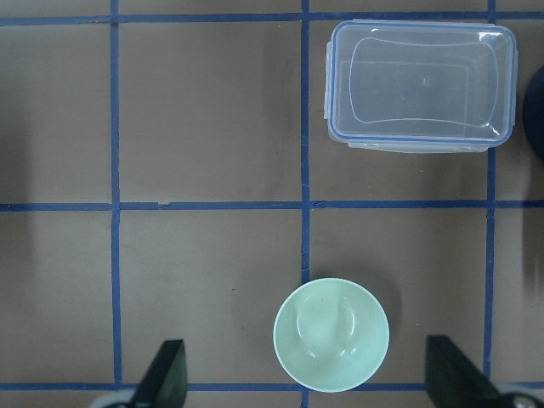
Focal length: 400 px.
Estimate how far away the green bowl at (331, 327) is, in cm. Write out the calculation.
Physical span: about 13.4 cm
Edge pixels: (290, 375), (371, 294)
Span in the image = sqrt((371 - 290)^2 + (375 - 294)^2) = 115 px
Distance from the camera = focal length * physical span / span in the image = 400 * 13.4 / 115 = 46.6 cm
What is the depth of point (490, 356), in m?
0.509
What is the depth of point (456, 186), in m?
0.502
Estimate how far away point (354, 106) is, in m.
0.428
